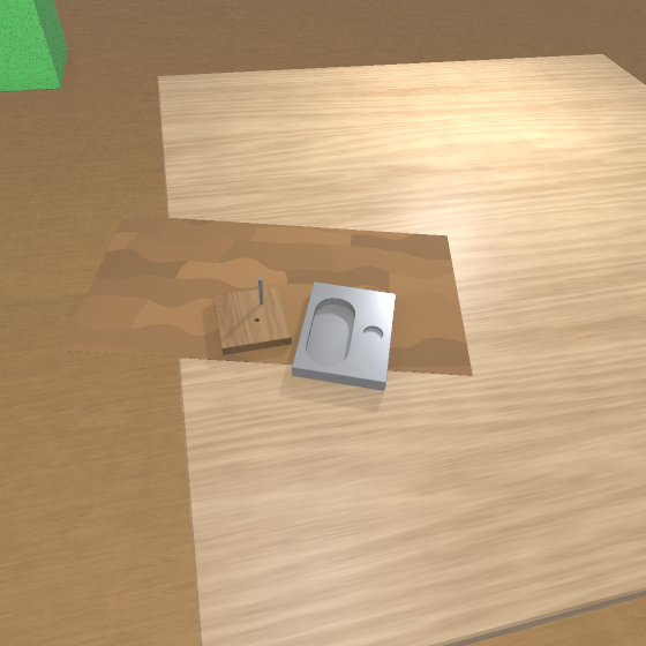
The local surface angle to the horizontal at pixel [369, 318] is 0 deg.
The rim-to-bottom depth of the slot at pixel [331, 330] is 1.0 centimeters.
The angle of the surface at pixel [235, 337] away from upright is 90 deg.
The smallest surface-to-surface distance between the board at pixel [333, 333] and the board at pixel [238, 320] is 0.8 centimeters.
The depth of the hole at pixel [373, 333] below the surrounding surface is 0.3 centimeters.
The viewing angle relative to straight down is 42 deg.
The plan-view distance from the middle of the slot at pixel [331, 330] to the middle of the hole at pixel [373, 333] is 4.2 centimeters.
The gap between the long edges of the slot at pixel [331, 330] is 4.2 centimeters.
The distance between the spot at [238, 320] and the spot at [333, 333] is 9.8 centimeters.
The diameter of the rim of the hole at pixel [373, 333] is 2.0 centimeters.
